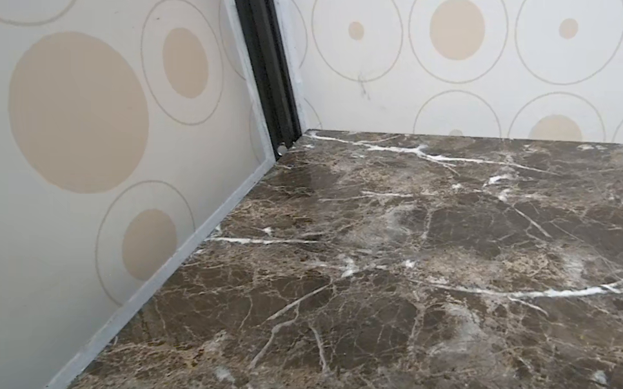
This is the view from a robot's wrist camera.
What's the camera's distance to the surface at (157, 160) (cm)? Answer in JSON. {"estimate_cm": 42.1}
What's the z-distance of the surface at (442, 259) from the camera (cm)? Answer in JSON. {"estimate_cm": 29.9}
Range to the surface at (178, 247) (cm)? Answer in JSON. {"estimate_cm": 44.4}
Let me know the depth of the surface at (155, 166). (in cm) Answer in JSON. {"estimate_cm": 41.9}
How far is the surface at (237, 237) from me, looking through this camera (cm)? Answer in JSON. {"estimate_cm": 37.2}
